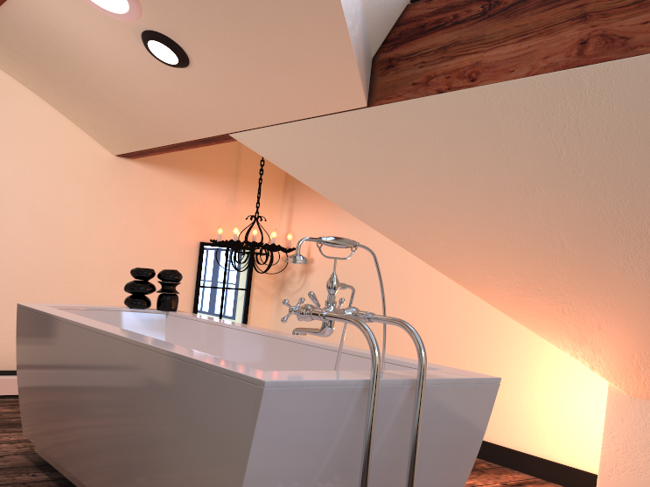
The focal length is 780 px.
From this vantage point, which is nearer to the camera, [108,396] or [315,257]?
[108,396]

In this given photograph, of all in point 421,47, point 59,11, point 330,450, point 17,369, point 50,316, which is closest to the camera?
point 330,450

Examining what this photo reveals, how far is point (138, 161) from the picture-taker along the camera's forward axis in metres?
5.19

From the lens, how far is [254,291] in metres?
5.74

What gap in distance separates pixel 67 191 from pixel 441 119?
2967 mm

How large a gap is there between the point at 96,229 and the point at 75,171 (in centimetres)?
39

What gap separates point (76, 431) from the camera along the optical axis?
272 cm

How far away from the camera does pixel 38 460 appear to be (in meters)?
3.25

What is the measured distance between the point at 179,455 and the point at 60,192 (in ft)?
10.6

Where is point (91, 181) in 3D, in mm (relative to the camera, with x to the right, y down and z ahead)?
(-1509, -401, 4991)

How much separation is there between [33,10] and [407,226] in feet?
6.76

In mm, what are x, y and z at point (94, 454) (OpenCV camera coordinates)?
(-779, 713, 2573)

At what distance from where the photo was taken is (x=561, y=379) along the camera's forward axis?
3.74 metres

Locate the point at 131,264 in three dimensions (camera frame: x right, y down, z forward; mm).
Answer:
(-1298, 141, 5166)

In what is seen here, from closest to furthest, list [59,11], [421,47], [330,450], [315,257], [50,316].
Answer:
1. [330,450]
2. [421,47]
3. [50,316]
4. [59,11]
5. [315,257]

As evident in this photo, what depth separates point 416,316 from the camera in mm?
4577

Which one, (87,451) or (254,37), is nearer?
(87,451)

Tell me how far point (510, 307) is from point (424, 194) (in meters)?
0.56

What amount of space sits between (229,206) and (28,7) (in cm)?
222

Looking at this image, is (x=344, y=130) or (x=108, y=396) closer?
(x=108, y=396)

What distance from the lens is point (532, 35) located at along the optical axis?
241cm

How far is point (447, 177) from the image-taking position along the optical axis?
9.49ft

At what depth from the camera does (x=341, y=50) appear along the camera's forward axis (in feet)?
9.10
